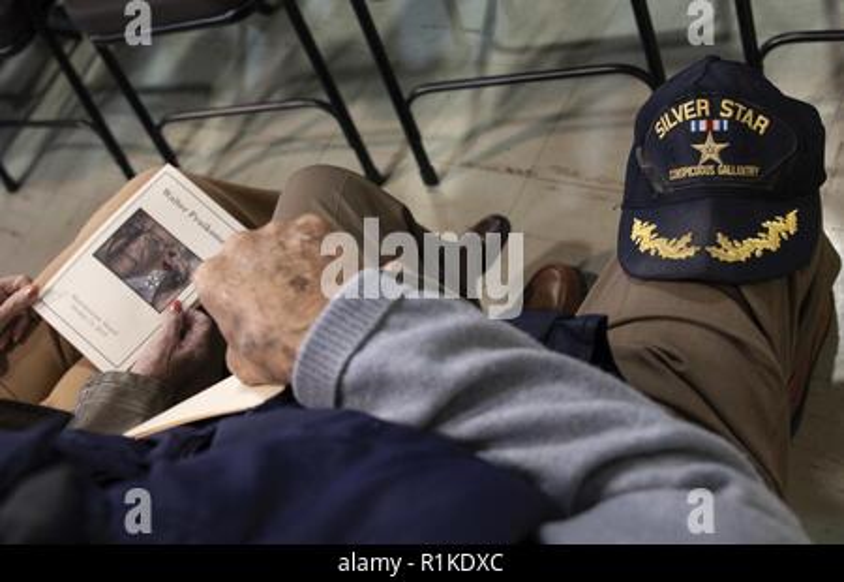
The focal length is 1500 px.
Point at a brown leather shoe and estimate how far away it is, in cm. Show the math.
Pixel: (556, 290)
Endpoints: (526, 295), (582, 286)
Apparent size = √((582 - 526)² + (295 - 286)²) = 57 px
True size ≈ 7.7 cm
Depth = focal length × true size / apparent size = 1500 × 7.7 / 57 = 202.6 cm
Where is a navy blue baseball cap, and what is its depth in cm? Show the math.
Pixel: (723, 179)
Endpoints: (689, 278), (756, 70)
Apparent size = √((756 - 689)² + (278 - 70)²) = 219 px
True size ≈ 24.7 cm
Depth = focal length × true size / apparent size = 1500 × 24.7 / 219 = 169.2 cm
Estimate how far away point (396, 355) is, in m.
1.364
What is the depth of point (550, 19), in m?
2.522
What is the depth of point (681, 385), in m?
1.565
